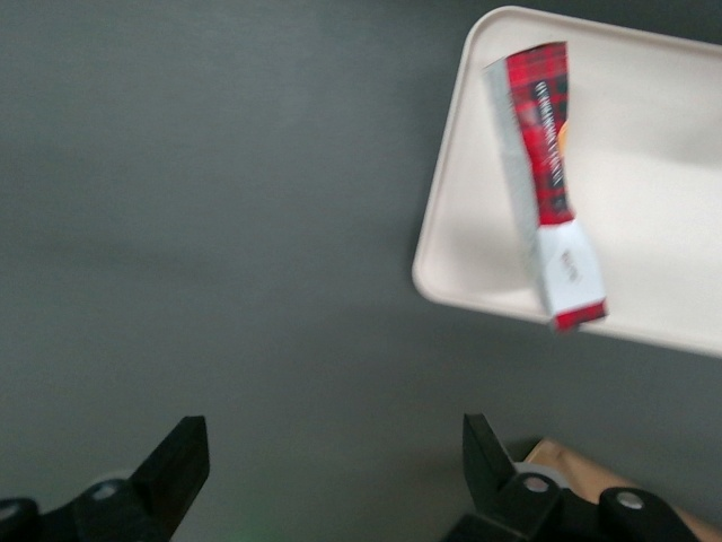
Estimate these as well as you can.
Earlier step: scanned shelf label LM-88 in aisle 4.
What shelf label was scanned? LM-88.
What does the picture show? A red plaid and white package lies on a cream tray on a dark grey surface, with black gripper fingers at the bottom edge and part of a brown object at the lower right.
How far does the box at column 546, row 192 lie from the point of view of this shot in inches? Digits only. 12.0
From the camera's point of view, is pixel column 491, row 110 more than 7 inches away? Yes.
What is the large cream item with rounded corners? A tray.
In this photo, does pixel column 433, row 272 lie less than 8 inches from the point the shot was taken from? No.
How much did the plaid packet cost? Can't tell from the photo.
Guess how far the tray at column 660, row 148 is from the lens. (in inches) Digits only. 15.2
